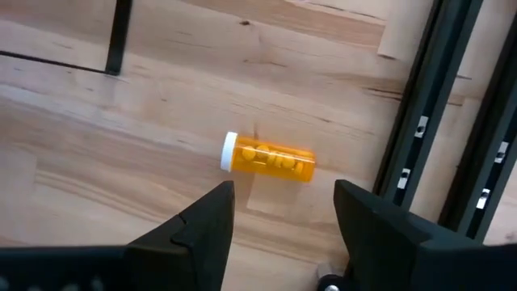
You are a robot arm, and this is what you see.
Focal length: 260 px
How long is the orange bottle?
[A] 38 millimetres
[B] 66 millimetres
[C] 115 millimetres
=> B
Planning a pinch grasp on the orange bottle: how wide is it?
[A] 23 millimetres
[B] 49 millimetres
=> A
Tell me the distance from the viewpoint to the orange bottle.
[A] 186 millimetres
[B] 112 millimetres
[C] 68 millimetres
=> A
